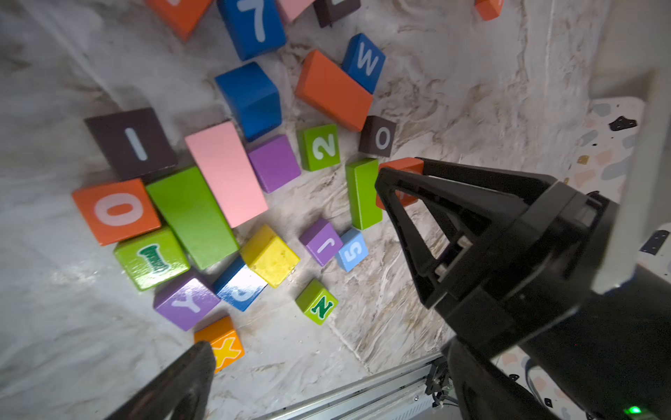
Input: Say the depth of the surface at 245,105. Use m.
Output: 0.143m.
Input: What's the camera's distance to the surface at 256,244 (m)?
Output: 0.173m.
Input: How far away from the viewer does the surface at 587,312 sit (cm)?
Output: 8.7cm.
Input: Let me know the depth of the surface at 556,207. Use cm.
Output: 10.0cm.
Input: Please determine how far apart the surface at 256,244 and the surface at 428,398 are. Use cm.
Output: 50.7cm.
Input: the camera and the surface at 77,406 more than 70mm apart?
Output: Yes.
